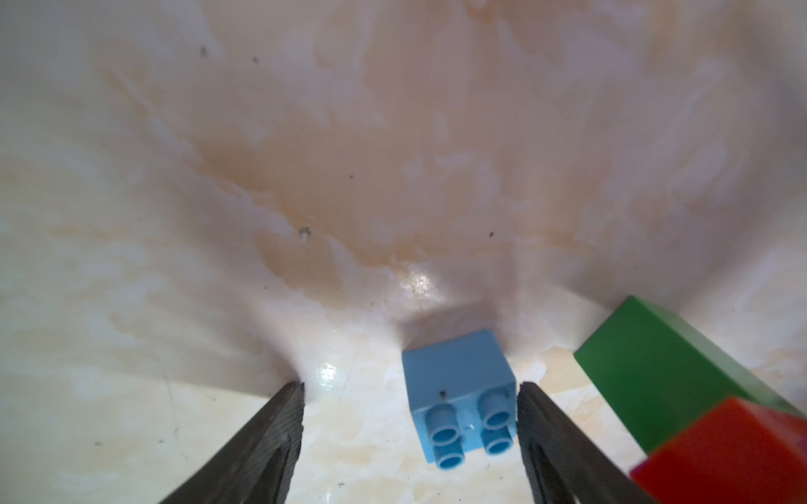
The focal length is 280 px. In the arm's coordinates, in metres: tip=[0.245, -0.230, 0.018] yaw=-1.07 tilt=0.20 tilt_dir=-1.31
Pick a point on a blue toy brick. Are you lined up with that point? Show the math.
Blue toy brick: pixel (458, 373)
Going straight down, the gripper lands at: (405, 404)
Error right in the image ≈ 0.015 m
Error up in the image ≈ 0.018 m
Image right, in the arm's axes = (cos(yaw), sin(yaw)) = (cos(-1.07), sin(-1.07)) = (0.480, -0.877)
Image up, in the arm's axes = (-sin(yaw), cos(yaw)) = (0.877, 0.480)
Move = error right · image right + error up · image up = 0.015 · (0.480, -0.877) + 0.018 · (0.877, 0.480) = (0.023, -0.005) m
Goal = tip + move = (0.245, -0.230) + (0.023, -0.005) = (0.268, -0.235) m
Length of the move = √(0.023² + (-0.005)²) = 0.024 m
Lined up (within 0.02 m)? 0.024 ≥ 0.02, so no
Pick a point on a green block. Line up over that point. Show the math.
Green block: pixel (662, 375)
Going straight down, the gripper lands at: (405, 404)
Error right in the image ≈ 0.076 m
Error up in the image ≈ 0.016 m
Image right, in the arm's axes = (cos(yaw), sin(yaw)) = (cos(-1.07), sin(-1.07)) = (0.480, -0.877)
Image up, in the arm's axes = (-sin(yaw), cos(yaw)) = (0.877, 0.480)
Move = error right · image right + error up · image up = 0.076 · (0.480, -0.877) + 0.016 · (0.877, 0.480) = (0.051, -0.059) m
Goal = tip + move = (0.245, -0.230) + (0.051, -0.059) = (0.296, -0.289) m
Length of the move = √(0.051² + (-0.059)²) = 0.078 m
Lined up before the move (within 0.02 m)? 0.078 ≥ 0.02, so no
